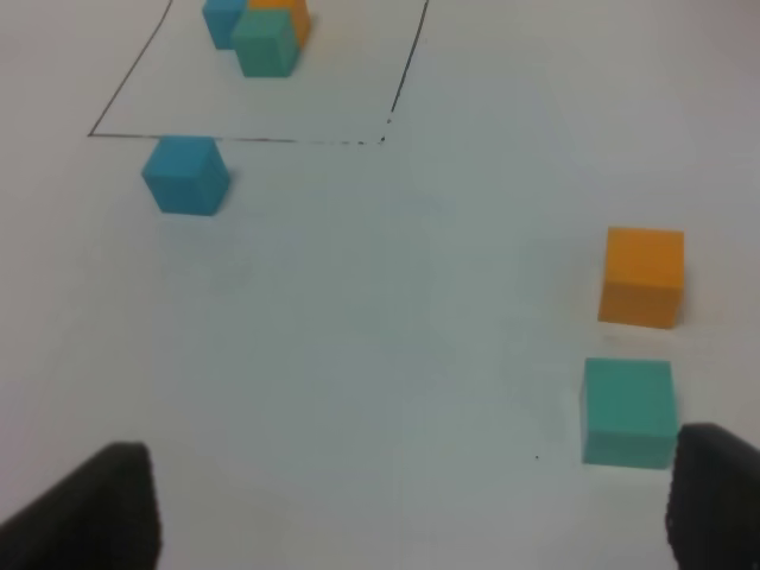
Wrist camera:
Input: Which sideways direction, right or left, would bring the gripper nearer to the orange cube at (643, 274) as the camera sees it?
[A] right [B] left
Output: [A] right
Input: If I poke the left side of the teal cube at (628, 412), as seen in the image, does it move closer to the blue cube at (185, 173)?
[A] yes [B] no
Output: [B] no
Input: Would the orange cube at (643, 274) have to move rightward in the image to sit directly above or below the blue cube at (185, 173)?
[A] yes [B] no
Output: [B] no
